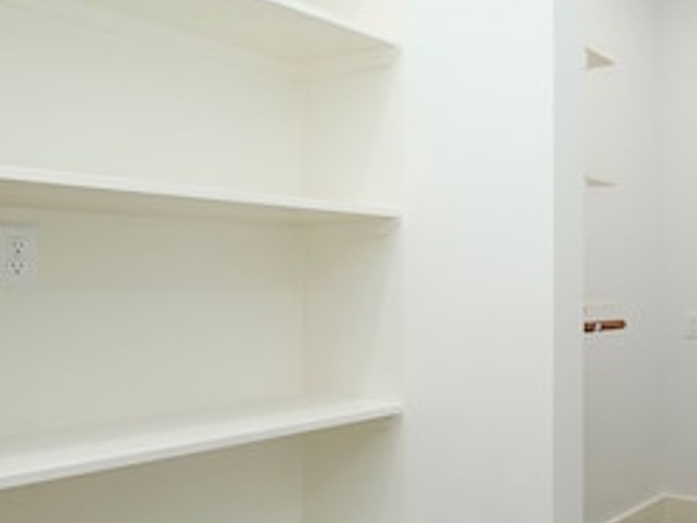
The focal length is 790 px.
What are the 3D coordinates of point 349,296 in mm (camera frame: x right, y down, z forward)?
(16, 87, 1964)

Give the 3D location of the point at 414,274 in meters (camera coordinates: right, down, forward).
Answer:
(0.16, 0.03, 1.82)

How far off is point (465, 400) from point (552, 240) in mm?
408

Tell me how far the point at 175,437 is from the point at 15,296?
0.40 m

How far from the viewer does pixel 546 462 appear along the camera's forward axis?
1.56 meters

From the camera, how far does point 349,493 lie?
6.37 ft

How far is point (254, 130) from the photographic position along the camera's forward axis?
197cm

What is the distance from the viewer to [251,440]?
153 cm

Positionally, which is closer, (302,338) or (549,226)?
(549,226)

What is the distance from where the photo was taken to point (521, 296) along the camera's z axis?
162 centimetres

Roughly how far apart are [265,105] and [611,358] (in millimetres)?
1829

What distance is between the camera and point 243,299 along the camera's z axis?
195 centimetres

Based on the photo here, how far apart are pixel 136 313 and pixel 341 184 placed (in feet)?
1.85

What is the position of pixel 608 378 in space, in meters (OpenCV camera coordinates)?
(1.05, 0.47, 3.05)

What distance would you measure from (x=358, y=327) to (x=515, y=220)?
0.51m

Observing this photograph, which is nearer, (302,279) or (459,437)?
(459,437)

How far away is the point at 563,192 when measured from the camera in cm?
160

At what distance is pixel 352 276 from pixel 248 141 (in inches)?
15.9

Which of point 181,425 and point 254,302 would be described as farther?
point 254,302

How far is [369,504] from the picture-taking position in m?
1.90

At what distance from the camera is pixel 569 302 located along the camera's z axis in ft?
5.27
